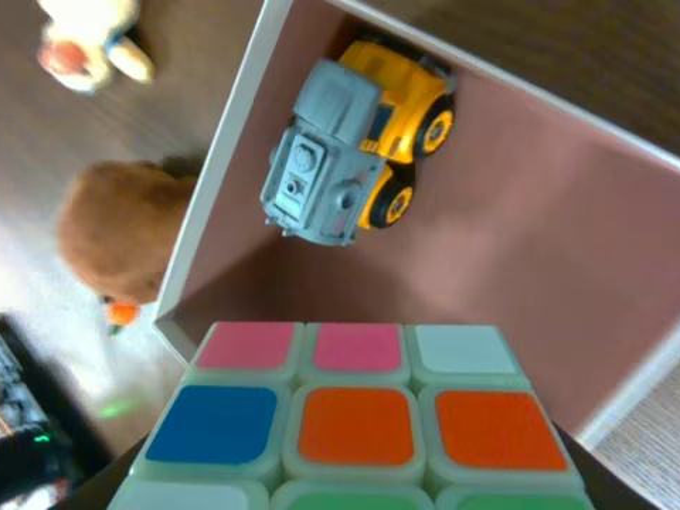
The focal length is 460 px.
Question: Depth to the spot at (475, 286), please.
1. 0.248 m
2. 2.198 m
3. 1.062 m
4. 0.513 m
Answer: 1

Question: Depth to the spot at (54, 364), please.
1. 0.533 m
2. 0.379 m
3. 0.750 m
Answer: 1

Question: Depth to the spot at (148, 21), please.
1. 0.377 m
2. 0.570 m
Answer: 1

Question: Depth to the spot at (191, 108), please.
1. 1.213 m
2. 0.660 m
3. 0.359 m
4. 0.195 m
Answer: 3

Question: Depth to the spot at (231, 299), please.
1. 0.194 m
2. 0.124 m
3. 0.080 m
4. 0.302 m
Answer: 4

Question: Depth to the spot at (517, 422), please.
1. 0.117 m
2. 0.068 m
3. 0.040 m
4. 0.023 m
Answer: 2

